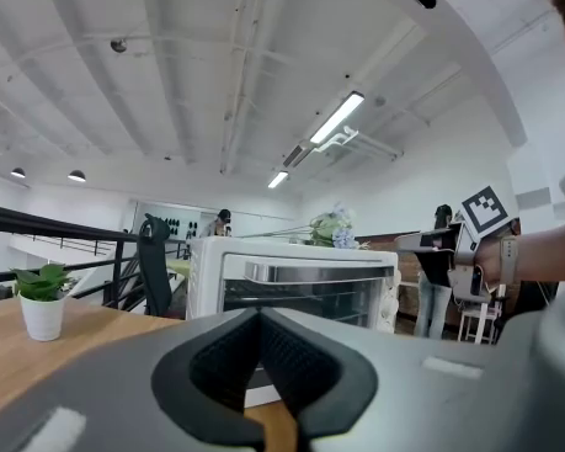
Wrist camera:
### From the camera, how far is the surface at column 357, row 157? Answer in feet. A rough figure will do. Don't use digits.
thirteen feet

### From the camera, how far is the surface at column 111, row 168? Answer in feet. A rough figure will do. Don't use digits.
fourteen feet

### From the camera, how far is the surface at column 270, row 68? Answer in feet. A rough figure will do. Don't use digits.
seven feet

